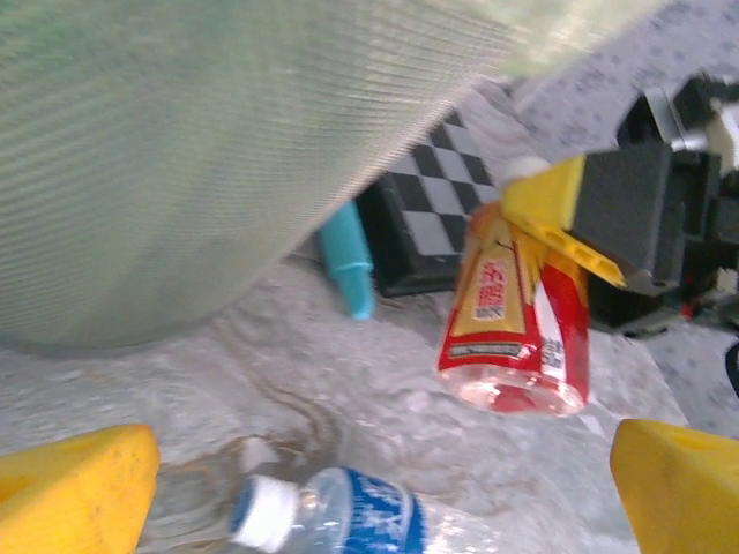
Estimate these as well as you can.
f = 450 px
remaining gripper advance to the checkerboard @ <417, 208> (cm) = 30.5
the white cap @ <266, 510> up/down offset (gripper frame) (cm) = down 11.2
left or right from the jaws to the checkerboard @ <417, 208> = right
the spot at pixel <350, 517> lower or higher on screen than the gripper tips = lower
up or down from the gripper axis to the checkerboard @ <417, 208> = down
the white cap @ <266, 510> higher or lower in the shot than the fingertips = lower
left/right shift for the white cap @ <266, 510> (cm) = left 5.2
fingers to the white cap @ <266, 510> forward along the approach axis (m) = 0.069
